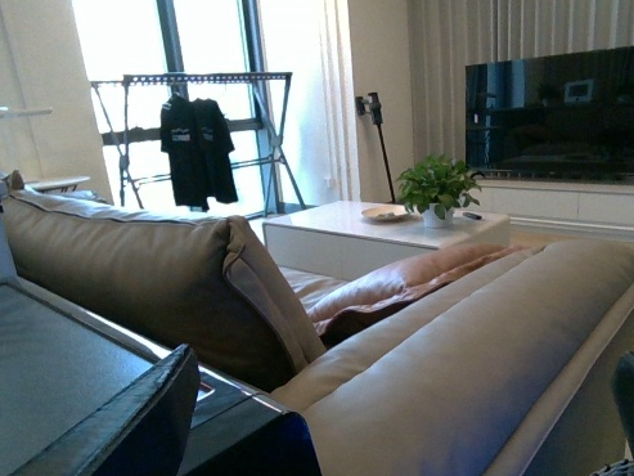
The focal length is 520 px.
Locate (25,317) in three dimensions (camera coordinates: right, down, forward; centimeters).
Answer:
(-29.9, 8.2, 54.0)

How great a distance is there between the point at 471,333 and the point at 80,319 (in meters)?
0.47

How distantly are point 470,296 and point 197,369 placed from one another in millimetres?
793

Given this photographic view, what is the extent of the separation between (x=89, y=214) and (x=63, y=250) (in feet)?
0.27

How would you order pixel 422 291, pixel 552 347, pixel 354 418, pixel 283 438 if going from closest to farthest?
1. pixel 283 438
2. pixel 354 418
3. pixel 552 347
4. pixel 422 291

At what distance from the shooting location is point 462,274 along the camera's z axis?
1.12 meters

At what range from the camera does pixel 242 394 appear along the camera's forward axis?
0.33m

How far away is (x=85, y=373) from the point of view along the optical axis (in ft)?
1.31

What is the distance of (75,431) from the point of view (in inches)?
2.95

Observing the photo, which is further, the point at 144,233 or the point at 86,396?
the point at 144,233

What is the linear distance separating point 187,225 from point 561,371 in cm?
57.6

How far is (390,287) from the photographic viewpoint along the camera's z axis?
3.632 feet

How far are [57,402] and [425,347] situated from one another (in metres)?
0.43

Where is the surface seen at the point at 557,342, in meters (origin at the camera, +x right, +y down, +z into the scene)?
(0.359, 0.156, 0.734)

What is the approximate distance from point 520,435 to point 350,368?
0.730 feet

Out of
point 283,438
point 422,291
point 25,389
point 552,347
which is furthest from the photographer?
point 422,291

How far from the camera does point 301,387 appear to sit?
0.62m

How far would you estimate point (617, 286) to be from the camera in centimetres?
95.7

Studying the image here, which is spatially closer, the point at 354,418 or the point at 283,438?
the point at 283,438

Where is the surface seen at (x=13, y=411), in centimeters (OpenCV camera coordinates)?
(-20.7, 11.9, 35.6)

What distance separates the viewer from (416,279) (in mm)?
1091

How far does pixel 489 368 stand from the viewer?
62.2 cm

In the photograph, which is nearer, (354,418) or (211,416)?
(211,416)
